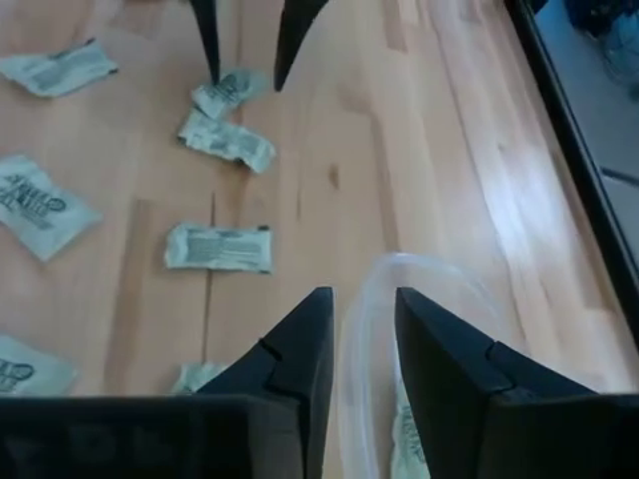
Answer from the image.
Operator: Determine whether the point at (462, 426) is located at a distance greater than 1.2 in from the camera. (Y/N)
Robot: Y.
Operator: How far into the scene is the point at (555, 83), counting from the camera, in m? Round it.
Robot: 0.49 m.
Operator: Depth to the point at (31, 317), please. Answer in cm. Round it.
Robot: 20 cm.
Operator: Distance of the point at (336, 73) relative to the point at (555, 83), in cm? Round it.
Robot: 29 cm.
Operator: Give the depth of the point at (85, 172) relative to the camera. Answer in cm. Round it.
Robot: 24 cm.
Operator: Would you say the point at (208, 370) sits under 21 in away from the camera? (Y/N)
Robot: Y.
